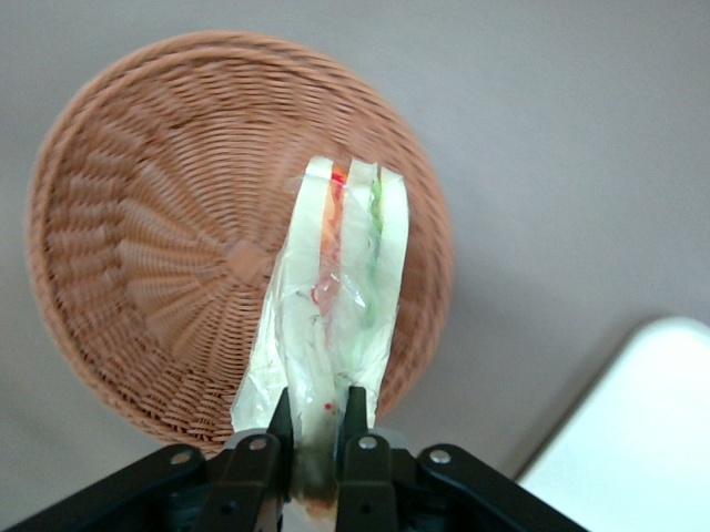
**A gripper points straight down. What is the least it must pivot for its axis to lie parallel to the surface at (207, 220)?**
89°

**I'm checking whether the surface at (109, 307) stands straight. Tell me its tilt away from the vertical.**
34°

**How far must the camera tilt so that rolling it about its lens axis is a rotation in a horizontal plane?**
12°

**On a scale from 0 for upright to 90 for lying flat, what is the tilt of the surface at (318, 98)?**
33°

